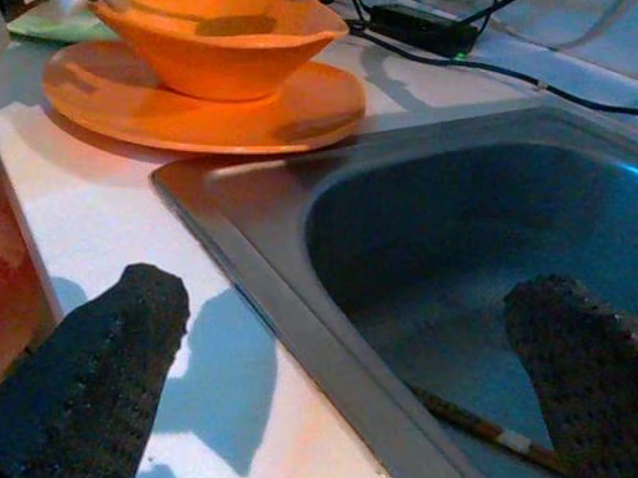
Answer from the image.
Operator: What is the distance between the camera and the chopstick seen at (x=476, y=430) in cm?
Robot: 37.1cm
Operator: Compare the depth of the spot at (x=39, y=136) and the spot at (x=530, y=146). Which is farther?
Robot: The spot at (x=530, y=146)
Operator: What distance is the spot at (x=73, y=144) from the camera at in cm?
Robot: 28.6cm
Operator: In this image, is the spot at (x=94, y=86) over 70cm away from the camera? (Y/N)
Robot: N
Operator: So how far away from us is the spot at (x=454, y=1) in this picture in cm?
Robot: 60.3cm
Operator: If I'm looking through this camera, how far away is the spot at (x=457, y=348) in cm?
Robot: 43.4cm
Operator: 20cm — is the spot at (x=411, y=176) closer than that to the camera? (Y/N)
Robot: N
